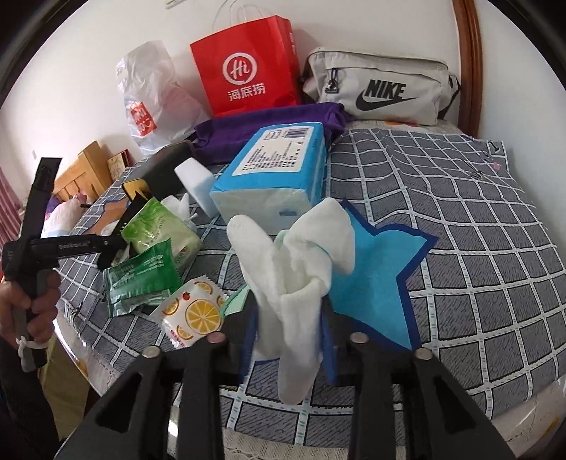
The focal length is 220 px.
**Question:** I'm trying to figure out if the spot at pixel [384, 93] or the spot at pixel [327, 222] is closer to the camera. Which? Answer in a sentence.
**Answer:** Looking at the spot at pixel [384, 93] and the spot at pixel [327, 222], the camera sits closer to the spot at pixel [327, 222].

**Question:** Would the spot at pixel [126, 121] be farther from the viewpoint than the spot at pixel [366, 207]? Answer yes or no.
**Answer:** Yes

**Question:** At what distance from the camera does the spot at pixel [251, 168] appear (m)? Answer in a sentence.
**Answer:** Measured from the camera, the spot at pixel [251, 168] is 0.189 m away.

